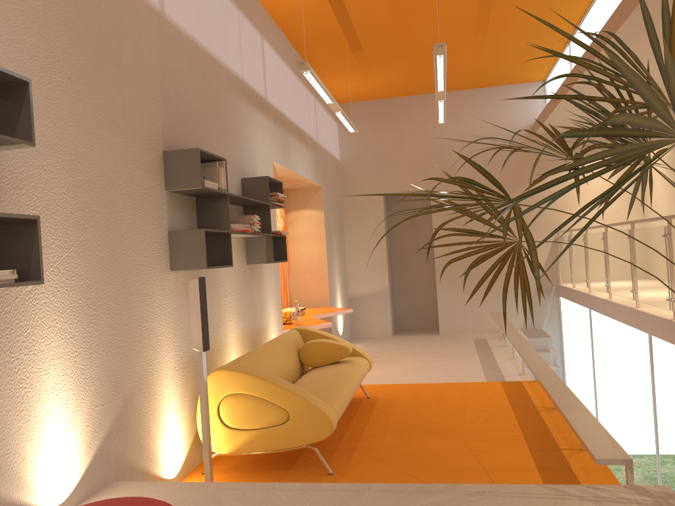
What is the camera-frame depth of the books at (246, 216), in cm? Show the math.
Opposite edges: (230, 216), (259, 217)
True size across the view ≈ 24.4 cm
Apparent size = sqrt((259 - 230)^2 + (217 - 216)^2) = 29 px
Focal length ≈ 580 px
Depth = focal length * true size / apparent size = 580 * 24.4 / 29 = 488.0 cm
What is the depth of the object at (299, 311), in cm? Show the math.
Opposite edges: (296, 300), (297, 325)
True size across the view ≈ 29.3 cm
Apparent size = sqrt((297 - 296)^2 + (325 - 300)^2) = 25 px
Depth = focal length * true size / apparent size = 580 * 29.3 / 25 = 679.8 cm
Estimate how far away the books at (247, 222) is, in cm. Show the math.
Opposite edges: (230, 221), (260, 222)
True size across the view ≈ 25.1 cm
Apparent size = sqrt((260 - 230)^2 + (222 - 221)^2) = 30 px
Depth = focal length * true size / apparent size = 580 * 25.1 / 30 = 485.3 cm
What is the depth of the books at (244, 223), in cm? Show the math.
Opposite edges: (230, 222), (261, 223)
True size across the view ≈ 25.5 cm
Apparent size = sqrt((261 - 230)^2 + (223 - 222)^2) = 31 px
Depth = focal length * true size / apparent size = 580 * 25.5 / 31 = 477.1 cm
